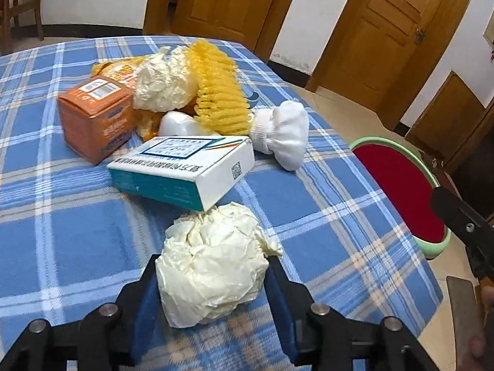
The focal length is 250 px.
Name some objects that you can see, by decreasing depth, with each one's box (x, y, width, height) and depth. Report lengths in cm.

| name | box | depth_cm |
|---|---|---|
| green plastic object | [349, 136, 102, 124] | 24.6 |
| orange snack bag | [99, 61, 37, 29] | 20.6 |
| white cloth glove | [249, 100, 60, 71] | 20.4 |
| white cloth glove | [134, 47, 64, 65] | 17.7 |
| yellow corrugated sponge | [187, 40, 63, 95] | 17.4 |
| orange box | [58, 75, 76, 89] | 14.8 |
| white and teal box | [107, 136, 147, 75] | 11.4 |
| white cloth glove | [156, 203, 127, 125] | 9.9 |

